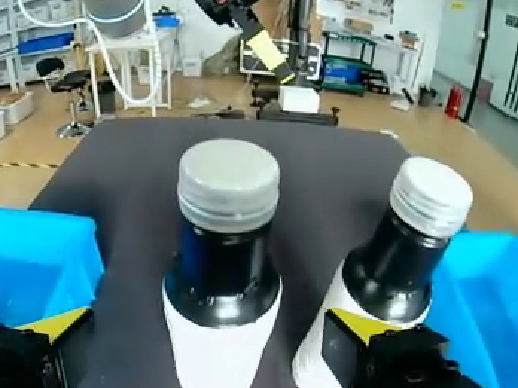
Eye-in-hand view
[request] More than 9 centimeters wide: is that true of the cap at (x=229, y=179)? (Y/N)
[reply] N
[request] Give me the depth of the cap at (x=229, y=179). (Unit: centimeters) Tell me briefly.
[reply] 11.0 centimeters from the camera.
